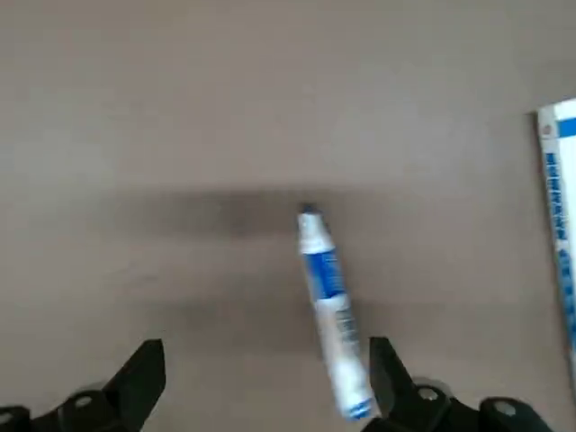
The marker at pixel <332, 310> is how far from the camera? approximately 0.214 m
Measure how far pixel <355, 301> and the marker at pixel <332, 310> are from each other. approximately 0.016 m
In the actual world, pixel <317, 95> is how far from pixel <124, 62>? approximately 0.124 m
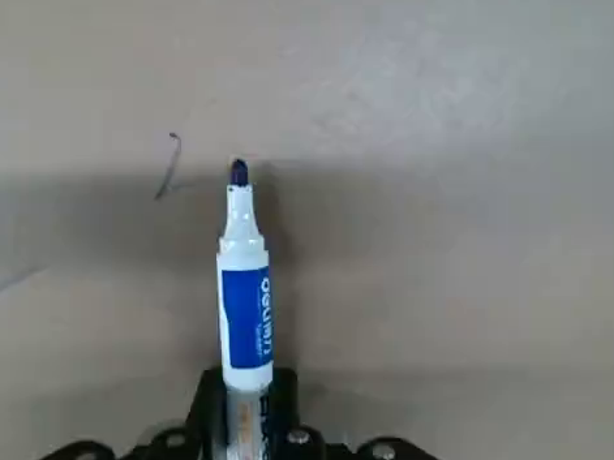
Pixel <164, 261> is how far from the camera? approximately 0.152 m
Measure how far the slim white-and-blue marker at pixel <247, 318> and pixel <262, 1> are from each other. approximately 0.089 m
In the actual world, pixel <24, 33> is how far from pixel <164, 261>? approximately 0.080 m
